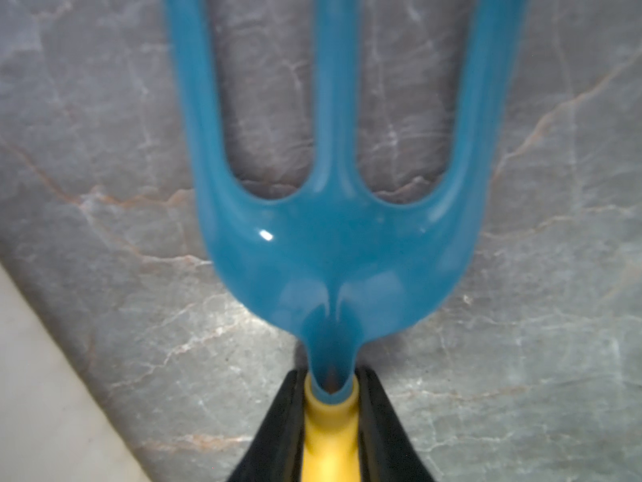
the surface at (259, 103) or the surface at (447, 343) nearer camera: the surface at (259, 103)
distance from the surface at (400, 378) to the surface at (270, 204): 7.2cm
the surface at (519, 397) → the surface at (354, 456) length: 6.0cm
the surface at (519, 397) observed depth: 9.3cm
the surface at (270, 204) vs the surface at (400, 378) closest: the surface at (270, 204)
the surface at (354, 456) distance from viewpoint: 8.4cm
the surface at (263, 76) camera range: 6.3cm
